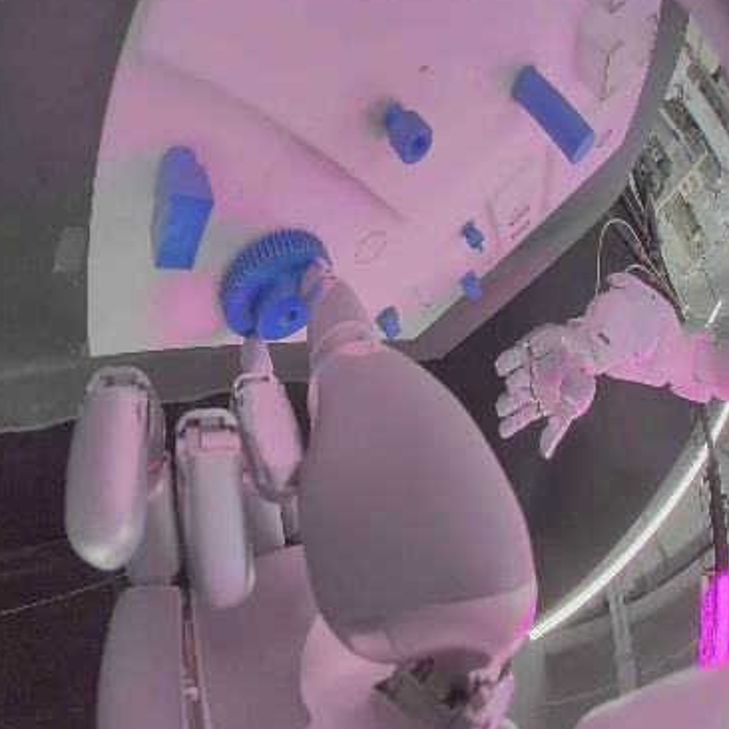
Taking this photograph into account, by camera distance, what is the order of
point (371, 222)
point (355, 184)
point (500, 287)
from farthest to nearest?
point (500, 287), point (371, 222), point (355, 184)

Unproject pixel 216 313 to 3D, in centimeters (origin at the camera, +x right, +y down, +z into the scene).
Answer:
(-7.9, -2.3, 12.9)

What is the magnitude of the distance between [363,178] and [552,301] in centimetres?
79.4

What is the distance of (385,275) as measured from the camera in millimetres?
203

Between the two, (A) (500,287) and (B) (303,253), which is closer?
(B) (303,253)

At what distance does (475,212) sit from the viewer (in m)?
0.194

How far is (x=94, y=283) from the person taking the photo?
6.8cm

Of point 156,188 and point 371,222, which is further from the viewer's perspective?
point 371,222

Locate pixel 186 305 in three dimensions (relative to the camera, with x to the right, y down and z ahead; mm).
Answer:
(-86, -24, 111)

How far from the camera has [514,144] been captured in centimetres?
13.6

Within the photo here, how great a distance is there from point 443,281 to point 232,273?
0.228 meters

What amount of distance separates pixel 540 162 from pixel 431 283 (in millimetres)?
140

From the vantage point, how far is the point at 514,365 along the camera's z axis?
0.265 metres

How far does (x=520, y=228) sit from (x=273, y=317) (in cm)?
26.6

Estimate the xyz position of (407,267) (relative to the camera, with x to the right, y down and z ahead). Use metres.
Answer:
(0.035, -0.063, 0.214)

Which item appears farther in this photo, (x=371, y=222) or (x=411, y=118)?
(x=371, y=222)

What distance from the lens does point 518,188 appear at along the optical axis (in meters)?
0.184

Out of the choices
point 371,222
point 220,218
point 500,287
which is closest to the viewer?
point 220,218

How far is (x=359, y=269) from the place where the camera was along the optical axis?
17.7 cm

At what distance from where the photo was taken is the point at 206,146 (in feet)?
0.210

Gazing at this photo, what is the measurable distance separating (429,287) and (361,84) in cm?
21.8

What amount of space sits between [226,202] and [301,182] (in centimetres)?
3.1

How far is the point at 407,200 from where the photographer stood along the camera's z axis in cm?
12.5
